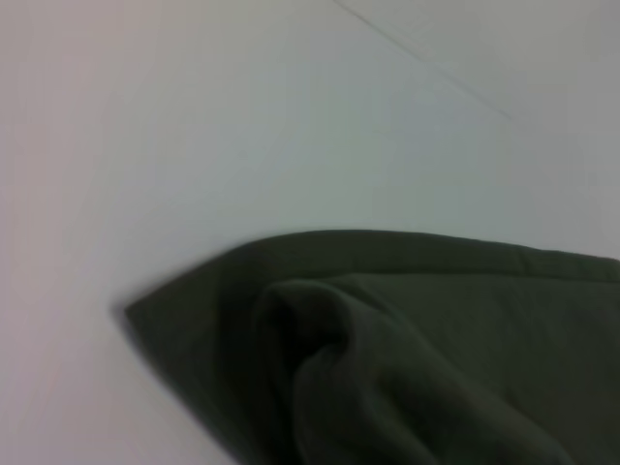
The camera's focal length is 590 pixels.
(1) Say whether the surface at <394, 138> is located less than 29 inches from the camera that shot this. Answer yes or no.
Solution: yes
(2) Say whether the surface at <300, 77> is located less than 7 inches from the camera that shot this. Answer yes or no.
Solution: no
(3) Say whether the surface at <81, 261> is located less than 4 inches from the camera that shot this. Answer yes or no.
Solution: no
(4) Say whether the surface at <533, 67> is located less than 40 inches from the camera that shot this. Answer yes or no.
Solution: yes
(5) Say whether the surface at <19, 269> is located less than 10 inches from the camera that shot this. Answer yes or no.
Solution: yes
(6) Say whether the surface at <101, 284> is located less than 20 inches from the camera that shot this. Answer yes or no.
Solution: yes
